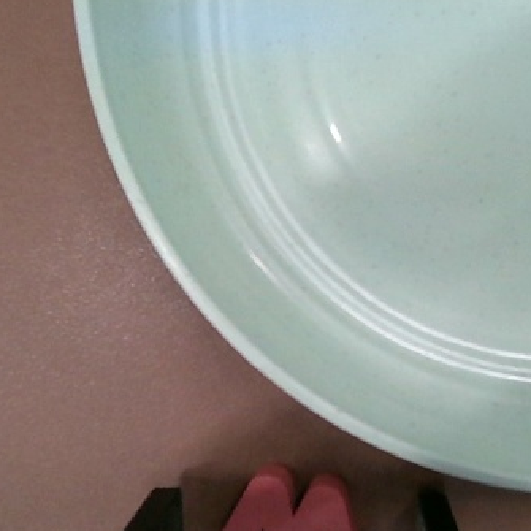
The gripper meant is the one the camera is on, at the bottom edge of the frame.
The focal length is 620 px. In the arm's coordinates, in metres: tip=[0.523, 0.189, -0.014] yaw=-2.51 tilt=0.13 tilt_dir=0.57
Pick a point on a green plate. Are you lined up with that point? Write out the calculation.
Green plate: at (306, 313)
Spot straight below the gripper: (301, 521)
Error right in the image ≈ 0.006 m
Error up in the image ≈ 0.060 m
Image right, in the arm's axes = (cos(yaw), sin(yaw)) = (cos(-2.51), sin(-2.51)) = (-0.807, -0.590)
Image up, in the arm's axes = (-sin(yaw), cos(yaw)) = (0.590, -0.807)
Move = error right · image right + error up · image up = 0.006 · (-0.807, -0.590) + 0.060 · (0.590, -0.807) = (0.031, -0.052) m
New position = tip + move = (0.523, 0.189) + (0.031, -0.052) = (0.554, 0.137) m
Length of the move = √(0.031² + (-0.052)²) = 0.061 m
Lined up (within 0.02 m)? 0.061 ≥ 0.02, so no
